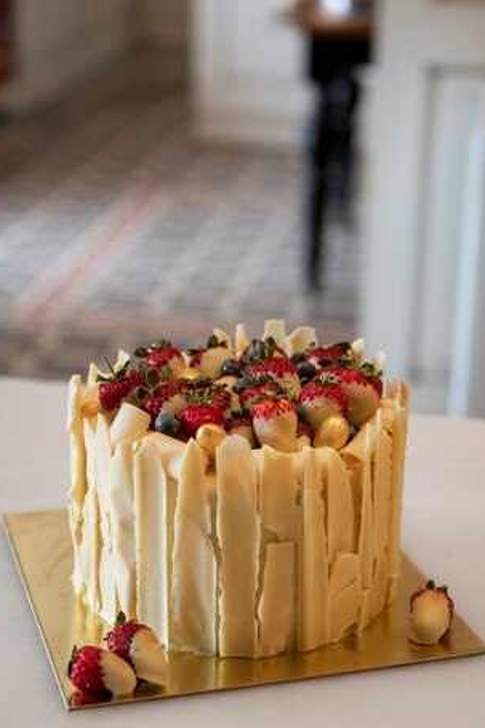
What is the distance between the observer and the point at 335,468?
1.12 m

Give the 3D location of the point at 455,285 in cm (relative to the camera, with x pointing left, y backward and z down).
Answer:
(-52, -346, -19)

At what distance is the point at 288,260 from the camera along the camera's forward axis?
5125mm

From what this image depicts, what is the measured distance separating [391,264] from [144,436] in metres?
2.39

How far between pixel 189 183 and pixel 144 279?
142 centimetres

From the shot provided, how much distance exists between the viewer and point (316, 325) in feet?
14.5

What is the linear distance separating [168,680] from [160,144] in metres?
5.90

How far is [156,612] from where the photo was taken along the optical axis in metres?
1.16

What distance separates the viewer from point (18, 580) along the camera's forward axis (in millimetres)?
1271

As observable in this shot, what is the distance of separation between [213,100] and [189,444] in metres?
6.19

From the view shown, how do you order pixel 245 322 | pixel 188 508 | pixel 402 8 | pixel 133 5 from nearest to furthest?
pixel 188 508, pixel 402 8, pixel 245 322, pixel 133 5

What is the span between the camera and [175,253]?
5159 mm

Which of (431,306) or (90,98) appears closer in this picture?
(431,306)

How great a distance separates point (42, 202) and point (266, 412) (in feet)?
15.6

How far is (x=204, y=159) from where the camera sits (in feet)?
21.8

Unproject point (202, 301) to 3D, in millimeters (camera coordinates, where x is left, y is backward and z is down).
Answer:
(130, -4603, -202)

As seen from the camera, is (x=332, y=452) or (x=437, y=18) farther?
(x=437, y=18)

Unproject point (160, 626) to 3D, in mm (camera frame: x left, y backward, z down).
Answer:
(66, -1155, 213)

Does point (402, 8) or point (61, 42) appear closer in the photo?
point (402, 8)

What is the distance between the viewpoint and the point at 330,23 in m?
4.55

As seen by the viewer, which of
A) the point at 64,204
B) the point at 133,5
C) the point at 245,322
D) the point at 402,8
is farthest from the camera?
the point at 133,5

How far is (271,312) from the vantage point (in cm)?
452

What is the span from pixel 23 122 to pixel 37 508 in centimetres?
602
